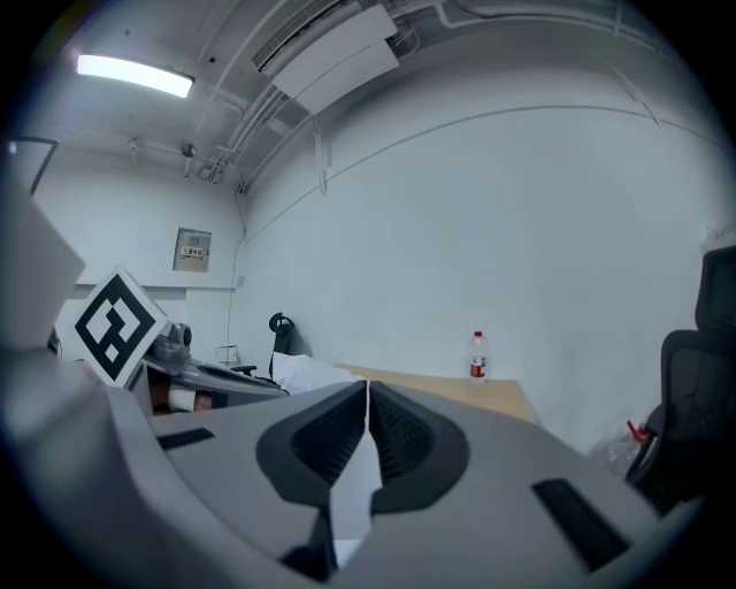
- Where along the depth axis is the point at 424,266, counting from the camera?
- 0.828 meters
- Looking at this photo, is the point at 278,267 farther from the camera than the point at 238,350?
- No
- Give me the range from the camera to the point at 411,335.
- 0.858 meters
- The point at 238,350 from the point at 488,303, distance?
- 2.753 meters
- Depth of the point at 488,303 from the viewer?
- 0.670 meters
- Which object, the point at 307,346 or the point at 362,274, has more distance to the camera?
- The point at 307,346
